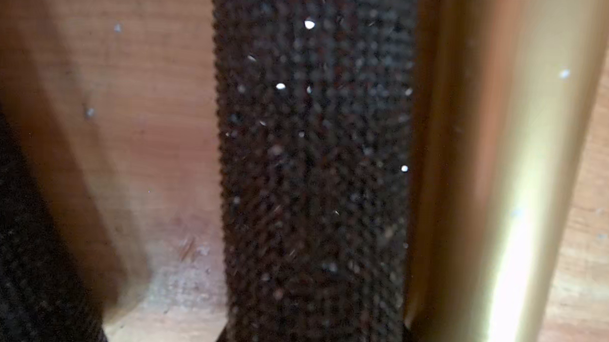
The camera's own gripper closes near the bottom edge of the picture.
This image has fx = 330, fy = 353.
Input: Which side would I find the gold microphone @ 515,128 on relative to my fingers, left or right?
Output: From what I can see, right.
